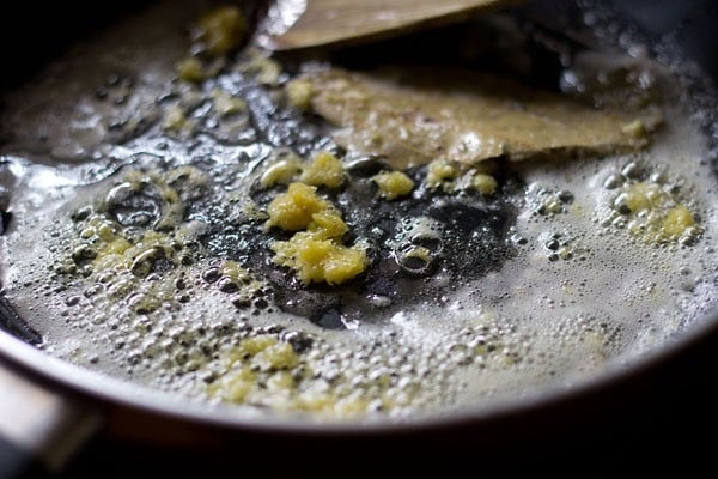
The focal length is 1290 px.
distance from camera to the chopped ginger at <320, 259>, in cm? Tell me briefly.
27.7 centimeters from the camera.

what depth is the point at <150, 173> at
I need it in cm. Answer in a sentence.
That's 30.4 centimeters.

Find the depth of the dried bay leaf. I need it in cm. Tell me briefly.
Approximately 31.2 centimeters.

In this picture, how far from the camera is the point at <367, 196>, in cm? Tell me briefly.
29.6 centimeters, roughly.

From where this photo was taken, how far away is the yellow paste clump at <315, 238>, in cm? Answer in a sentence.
The camera is 28.2 centimeters from the yellow paste clump at <315, 238>.

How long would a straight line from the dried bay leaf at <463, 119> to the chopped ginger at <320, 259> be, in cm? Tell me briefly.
Around 5.9 centimeters.

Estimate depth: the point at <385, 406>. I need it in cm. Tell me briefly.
24.9 centimeters, roughly.

